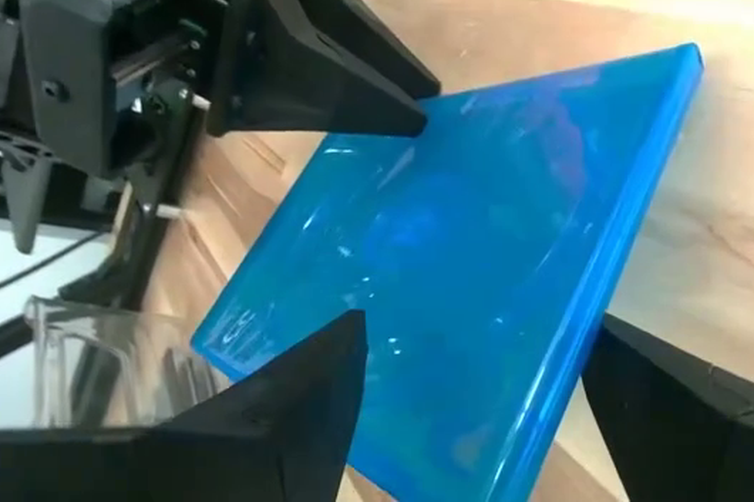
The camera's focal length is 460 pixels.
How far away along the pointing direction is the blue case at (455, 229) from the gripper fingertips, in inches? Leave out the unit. 1.5
